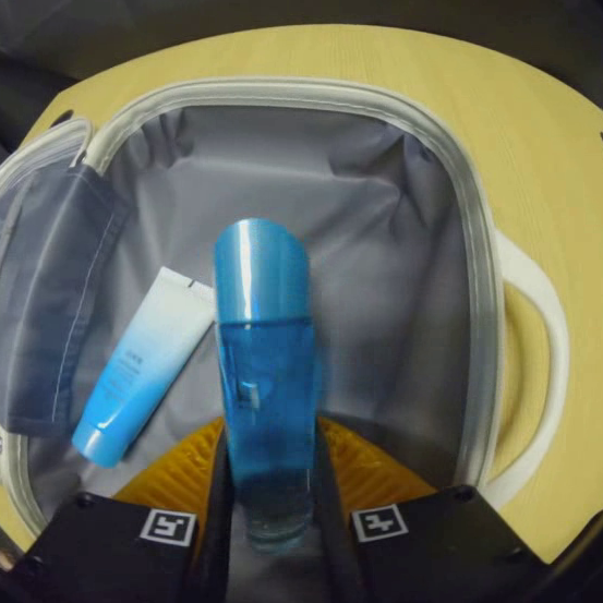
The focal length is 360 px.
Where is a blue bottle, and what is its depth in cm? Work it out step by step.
Pixel: (262, 455)
Edge pixels: (223, 389), (316, 381)
Apparent span = √((316 − 223)² + (389 − 381)²) = 93 px
True span ≈ 3.1 cm
Depth = focal length × true span ÷ apparent span = 360 × 3.1 ÷ 93 = 12.0 cm
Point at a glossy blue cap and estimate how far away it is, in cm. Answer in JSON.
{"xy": [262, 297], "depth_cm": 10.8}
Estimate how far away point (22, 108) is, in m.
0.377
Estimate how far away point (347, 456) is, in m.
0.109
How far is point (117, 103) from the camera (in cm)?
31.1
